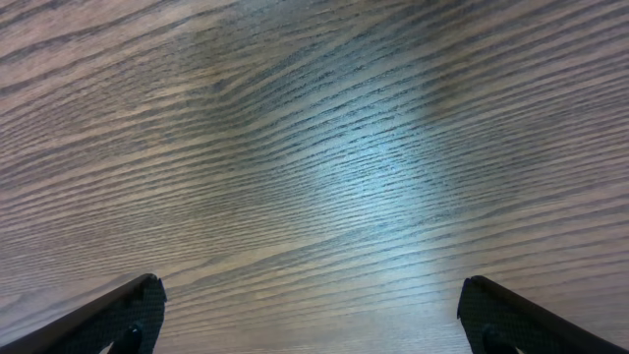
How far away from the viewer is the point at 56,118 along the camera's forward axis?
0.438 feet

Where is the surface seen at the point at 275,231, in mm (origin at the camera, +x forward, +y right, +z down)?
(166, -19, 29)

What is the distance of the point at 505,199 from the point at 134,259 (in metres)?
0.207

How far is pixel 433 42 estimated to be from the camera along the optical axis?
10.1cm

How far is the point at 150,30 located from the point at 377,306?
7.46 inches

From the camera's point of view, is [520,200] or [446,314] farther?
[446,314]

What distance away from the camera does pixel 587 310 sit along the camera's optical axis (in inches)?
7.25

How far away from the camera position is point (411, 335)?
0.224 m

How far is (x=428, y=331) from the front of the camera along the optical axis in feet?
0.713

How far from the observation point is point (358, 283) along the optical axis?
189 mm

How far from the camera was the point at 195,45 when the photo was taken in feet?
0.357

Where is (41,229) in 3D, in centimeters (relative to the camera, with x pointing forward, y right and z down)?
(18.5, -15.9, 3.2)

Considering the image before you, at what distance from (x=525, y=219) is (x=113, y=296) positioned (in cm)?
16.0

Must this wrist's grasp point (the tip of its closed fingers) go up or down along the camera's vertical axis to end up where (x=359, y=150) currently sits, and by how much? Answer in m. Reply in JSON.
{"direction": "up", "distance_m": 0.045}

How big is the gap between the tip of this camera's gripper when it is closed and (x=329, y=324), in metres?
0.147

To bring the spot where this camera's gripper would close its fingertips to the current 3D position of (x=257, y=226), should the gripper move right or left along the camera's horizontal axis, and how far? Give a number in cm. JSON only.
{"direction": "left", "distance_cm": 2.8}

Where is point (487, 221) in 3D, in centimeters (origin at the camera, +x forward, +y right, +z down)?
(14.7, 8.2, 2.1)

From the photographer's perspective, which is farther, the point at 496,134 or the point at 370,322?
the point at 370,322

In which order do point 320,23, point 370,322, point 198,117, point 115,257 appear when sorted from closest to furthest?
point 320,23, point 198,117, point 115,257, point 370,322

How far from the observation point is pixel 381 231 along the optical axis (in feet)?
0.518

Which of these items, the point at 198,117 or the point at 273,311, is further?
the point at 273,311

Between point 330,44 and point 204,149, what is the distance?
0.069 m

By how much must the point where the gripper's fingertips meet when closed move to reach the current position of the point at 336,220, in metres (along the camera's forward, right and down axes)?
(0.062, 0.012, -0.013)

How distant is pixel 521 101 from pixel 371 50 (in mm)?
56

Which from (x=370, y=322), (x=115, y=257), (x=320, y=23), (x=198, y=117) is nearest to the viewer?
(x=320, y=23)

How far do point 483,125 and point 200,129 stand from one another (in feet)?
0.360

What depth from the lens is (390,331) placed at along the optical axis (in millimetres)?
222
